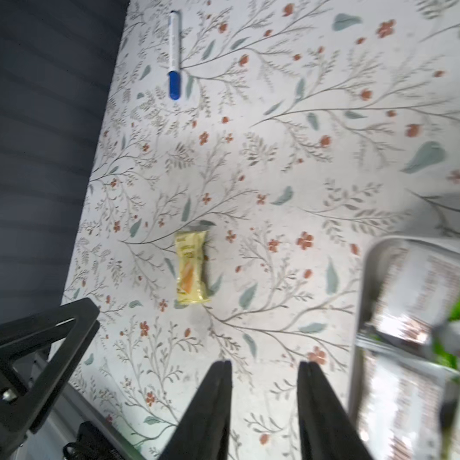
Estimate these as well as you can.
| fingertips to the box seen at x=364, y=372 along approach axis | 6.5 centimetres. |
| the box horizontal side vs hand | Right. |
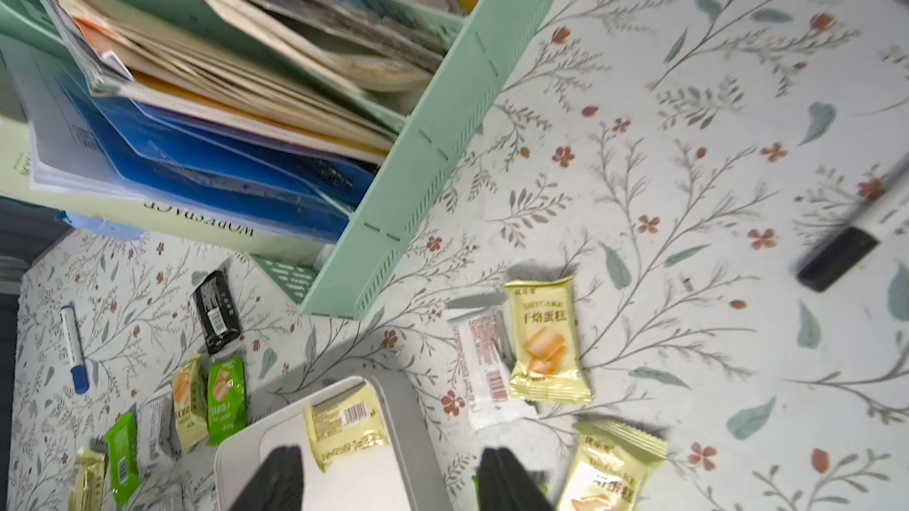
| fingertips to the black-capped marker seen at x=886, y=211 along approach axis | 15.3 centimetres. |
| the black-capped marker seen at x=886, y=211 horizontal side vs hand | Right. |
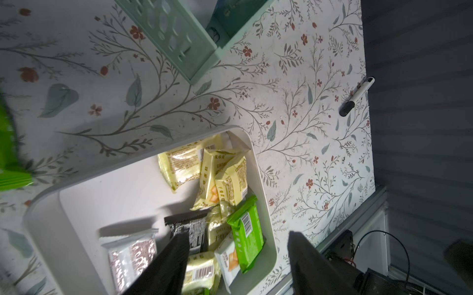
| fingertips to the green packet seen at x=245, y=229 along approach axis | 7.6 centimetres. |
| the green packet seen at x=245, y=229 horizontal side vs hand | Right. |
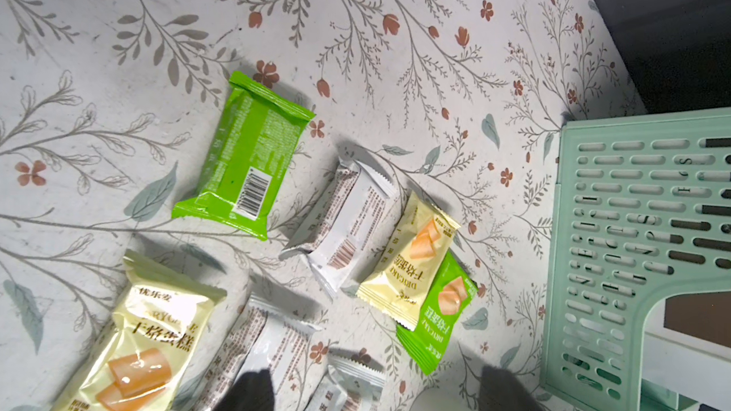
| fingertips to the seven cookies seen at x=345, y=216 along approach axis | 14.4 centimetres. |
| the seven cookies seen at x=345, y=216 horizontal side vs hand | Left. |
